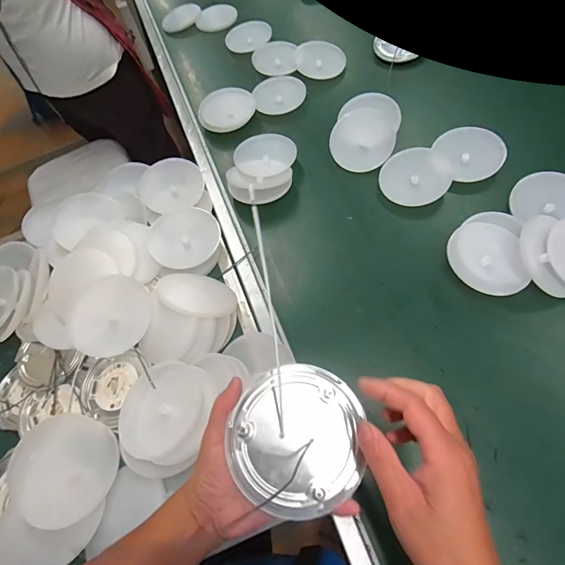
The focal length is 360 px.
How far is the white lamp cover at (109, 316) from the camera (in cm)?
47.4
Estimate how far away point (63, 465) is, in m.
0.417
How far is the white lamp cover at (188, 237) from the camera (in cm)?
55.0
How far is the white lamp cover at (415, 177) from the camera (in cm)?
59.3
